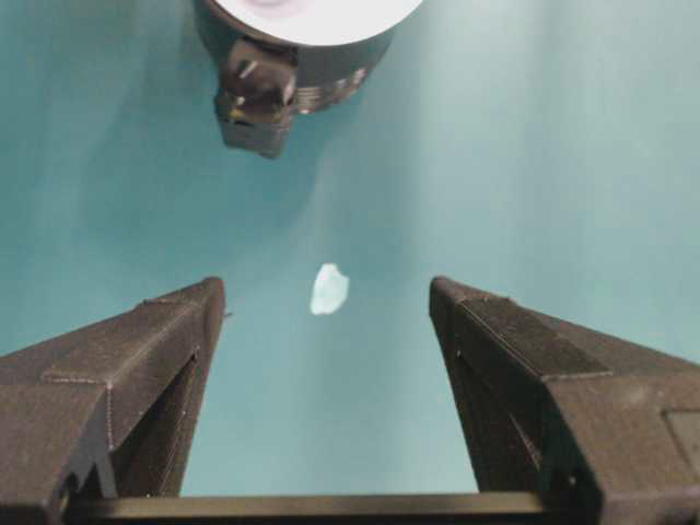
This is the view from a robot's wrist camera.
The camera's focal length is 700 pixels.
Depth-wise, of the surface at (443, 176) and the surface at (483, 405), the nearer is the surface at (483, 405).
In this image, the depth of the surface at (681, 283) is roughly 26.4 centimeters.
Looking through the camera, the surface at (54, 98) is about 25.4 centimeters away.
